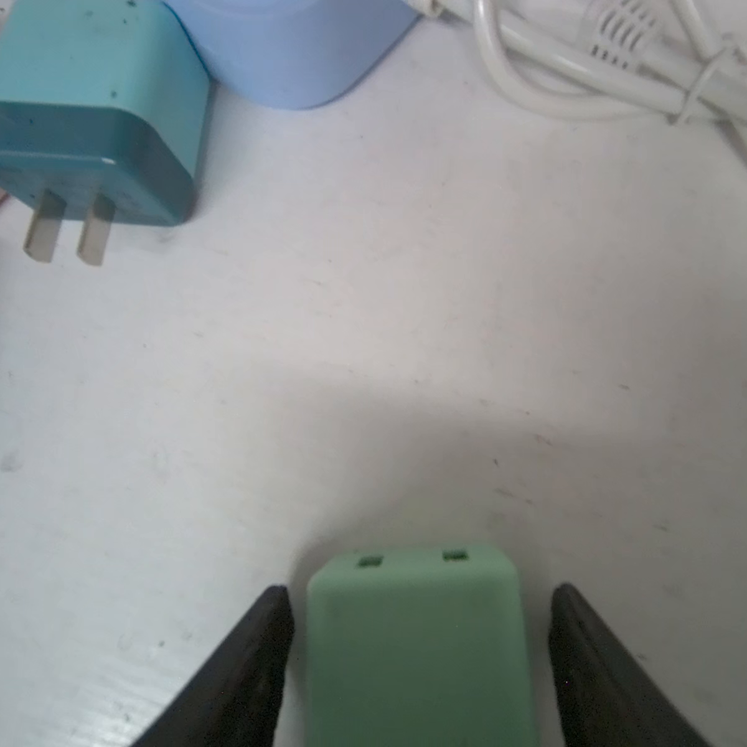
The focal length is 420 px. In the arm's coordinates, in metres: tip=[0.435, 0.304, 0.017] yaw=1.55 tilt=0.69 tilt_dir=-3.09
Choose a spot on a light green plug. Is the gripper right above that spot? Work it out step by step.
Light green plug: at (417, 646)
Going straight down, the gripper lands at: (416, 606)
Error right in the picture: about 0.001 m
Error up in the picture: about -0.002 m
Picture right, in the arm's axes = (cos(yaw), sin(yaw)) = (cos(1.55), sin(1.55)) = (0.021, 1.000)
Picture up, in the arm's axes = (-sin(yaw), cos(yaw)) = (-1.000, 0.021)
Move = error right * picture right + error up * picture up = 0.001 * (0.021, 1.000) + (-0.002) * (-1.000, 0.021) = (0.002, 0.001) m
New position = tip + move = (0.435, 0.304) + (0.002, 0.001) = (0.437, 0.305) m
Length of the move = sqrt(0.002^2 + 0.001^2) = 0.002 m
Lined up (within 0.02 m)? 0.002 < 0.02, so yes
